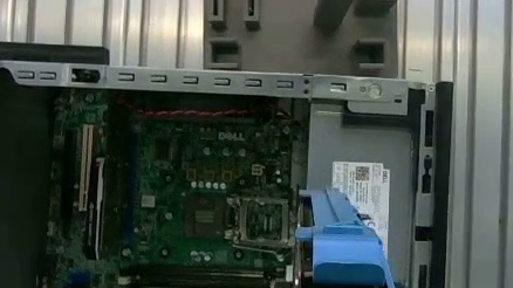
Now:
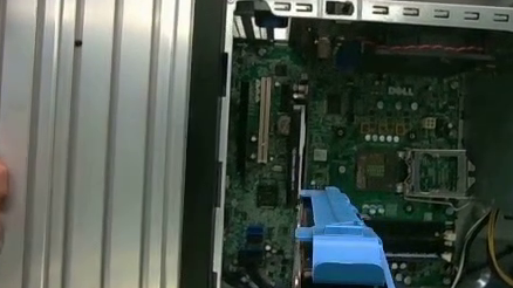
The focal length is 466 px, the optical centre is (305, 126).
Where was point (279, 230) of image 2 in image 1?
[105, 276]
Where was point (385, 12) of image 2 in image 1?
[132, 79]
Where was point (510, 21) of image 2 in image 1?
[262, 86]
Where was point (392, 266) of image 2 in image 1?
out of view
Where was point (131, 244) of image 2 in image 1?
out of view
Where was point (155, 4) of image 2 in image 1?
out of view
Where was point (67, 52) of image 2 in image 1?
out of view
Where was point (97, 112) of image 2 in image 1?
out of view
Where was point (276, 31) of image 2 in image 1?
hidden
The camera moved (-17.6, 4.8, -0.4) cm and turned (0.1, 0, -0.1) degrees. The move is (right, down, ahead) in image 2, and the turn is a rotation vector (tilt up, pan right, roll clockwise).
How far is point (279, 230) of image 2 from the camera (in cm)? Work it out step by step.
Same point in image 1: (105, 276)
Lens distortion: small
With the camera's turn undone = (105, 276) rotated by (-0.1, 0, 0.1) degrees = (105, 277)
Parallax in x = 105 - 279 = -174 px
Pixels from centre = 105 - 305 = -200 px
Depth = (focal length * move right - pixels from centre * move ahead) / parallax = (466 * (-17.6) - (-200) * (-0.4)) / (-174) = (-8201.6 - 80) / (-174) = -8281.6 / (-174) = 47.6 cm
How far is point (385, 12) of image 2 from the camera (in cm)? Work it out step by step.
Same point in image 1: (132, 79)
Lens distortion: small
With the camera's turn undone = (132, 79) rotated by (-0.1, 0, 0.1) degrees = (132, 80)
Parallax in x = 132 - 385 = -253 px
Pixels from centre = 132 - 305 = -173 px
Depth = (focal length * move right - pixels from centre * move ahead) / parallax = (466 * (-17.6) - (-173) * (-0.4)) / (-253) = (-8201.6 - 69.2) / (-253) = -8270.8 / (-253) = 32.7 cm
